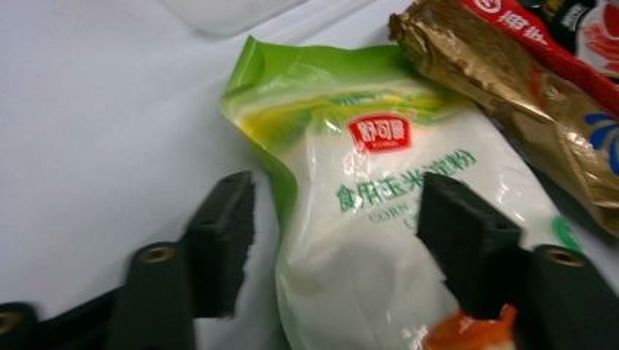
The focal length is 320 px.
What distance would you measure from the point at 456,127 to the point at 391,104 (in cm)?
3.3

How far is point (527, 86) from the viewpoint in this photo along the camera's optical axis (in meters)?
0.174

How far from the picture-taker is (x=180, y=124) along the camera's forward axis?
0.156 m

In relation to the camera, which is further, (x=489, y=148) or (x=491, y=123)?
(x=491, y=123)

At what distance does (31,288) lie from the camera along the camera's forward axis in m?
0.112

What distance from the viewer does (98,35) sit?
0.173m

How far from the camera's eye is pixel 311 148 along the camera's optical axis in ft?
0.398

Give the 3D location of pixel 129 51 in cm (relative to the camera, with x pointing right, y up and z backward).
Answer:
(-9.8, 6.7, -17.1)

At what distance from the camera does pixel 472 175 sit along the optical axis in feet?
0.414

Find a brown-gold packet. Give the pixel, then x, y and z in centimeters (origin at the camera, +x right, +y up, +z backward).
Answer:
(504, 80), at (10.4, 5.0, -16.6)

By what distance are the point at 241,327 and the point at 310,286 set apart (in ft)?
0.127

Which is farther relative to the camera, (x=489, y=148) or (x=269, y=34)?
(x=269, y=34)

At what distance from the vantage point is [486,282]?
0.070 m

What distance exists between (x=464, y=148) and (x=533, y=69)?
0.096 meters

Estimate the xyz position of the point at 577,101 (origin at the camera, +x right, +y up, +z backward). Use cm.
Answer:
(15.6, 4.2, -18.1)

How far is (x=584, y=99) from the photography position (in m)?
0.185

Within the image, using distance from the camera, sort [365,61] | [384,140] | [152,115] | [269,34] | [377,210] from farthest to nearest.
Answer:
[269,34] > [365,61] > [152,115] > [384,140] > [377,210]

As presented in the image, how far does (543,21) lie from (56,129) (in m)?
0.310

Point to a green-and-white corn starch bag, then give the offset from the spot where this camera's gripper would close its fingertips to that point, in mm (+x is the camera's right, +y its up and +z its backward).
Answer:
(380, 212), offset (14, -6, 4)
